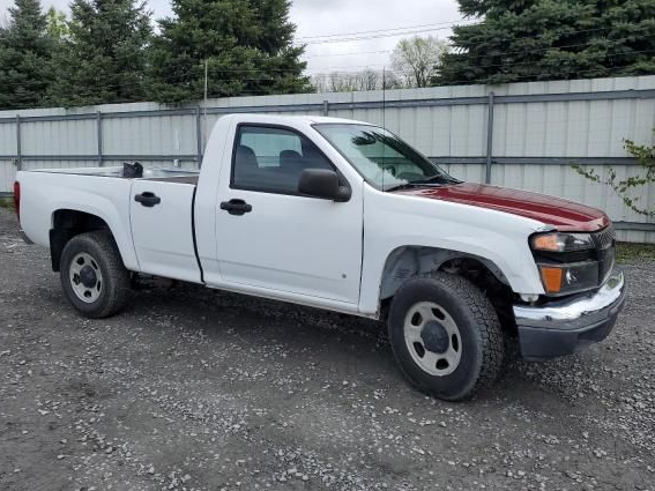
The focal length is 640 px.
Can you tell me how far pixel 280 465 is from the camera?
11.3 ft

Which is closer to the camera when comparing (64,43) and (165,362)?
(165,362)

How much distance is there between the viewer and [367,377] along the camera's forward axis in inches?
183

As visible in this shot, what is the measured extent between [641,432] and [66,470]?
327 cm

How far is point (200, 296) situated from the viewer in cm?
703

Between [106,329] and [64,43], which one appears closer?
[106,329]

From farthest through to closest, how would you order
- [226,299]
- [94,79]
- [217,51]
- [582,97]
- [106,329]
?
[94,79], [217,51], [582,97], [226,299], [106,329]

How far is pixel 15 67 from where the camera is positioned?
24403mm

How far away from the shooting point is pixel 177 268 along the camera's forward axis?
546 centimetres

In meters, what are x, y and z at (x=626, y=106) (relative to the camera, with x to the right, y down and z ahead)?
(4.41, -2.04, 9.58)

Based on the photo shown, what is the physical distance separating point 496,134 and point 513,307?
715 centimetres

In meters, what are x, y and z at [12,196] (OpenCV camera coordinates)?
(-8.20, -1.26, 16.67)

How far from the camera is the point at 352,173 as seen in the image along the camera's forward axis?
4491 millimetres

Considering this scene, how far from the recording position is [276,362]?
496 centimetres

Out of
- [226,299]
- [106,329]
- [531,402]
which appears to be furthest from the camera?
[226,299]

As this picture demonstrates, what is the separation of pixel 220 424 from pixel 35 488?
1074 mm

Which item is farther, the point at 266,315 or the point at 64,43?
the point at 64,43

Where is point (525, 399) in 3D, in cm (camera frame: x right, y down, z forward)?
(132, 102, 430)

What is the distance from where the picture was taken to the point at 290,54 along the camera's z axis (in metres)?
18.6

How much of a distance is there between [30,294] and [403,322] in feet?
15.3

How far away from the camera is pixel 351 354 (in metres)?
5.15

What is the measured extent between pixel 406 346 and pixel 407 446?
2.62 ft

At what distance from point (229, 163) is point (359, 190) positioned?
1.26 metres
